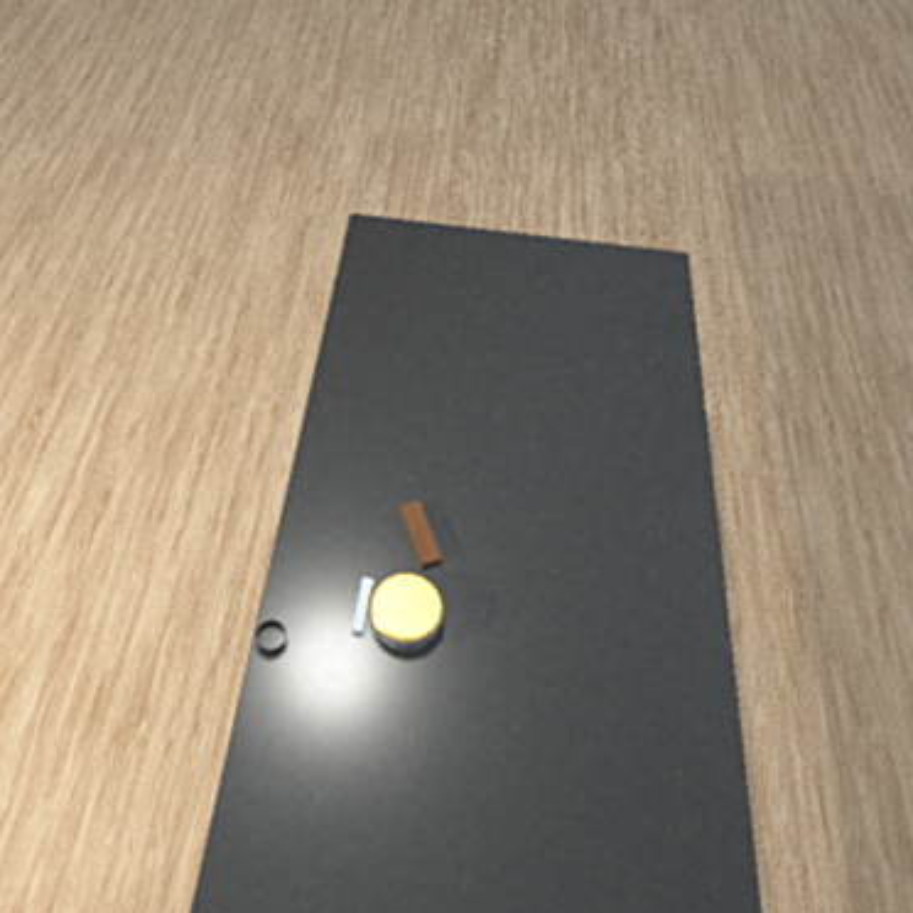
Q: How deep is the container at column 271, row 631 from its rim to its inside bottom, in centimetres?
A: 1.4
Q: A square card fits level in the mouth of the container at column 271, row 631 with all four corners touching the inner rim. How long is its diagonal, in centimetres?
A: 3.3
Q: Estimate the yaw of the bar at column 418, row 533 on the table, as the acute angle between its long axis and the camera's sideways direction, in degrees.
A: 69
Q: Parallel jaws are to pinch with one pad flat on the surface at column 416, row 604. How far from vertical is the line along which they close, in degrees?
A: 0
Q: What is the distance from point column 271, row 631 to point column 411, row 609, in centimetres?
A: 16.6
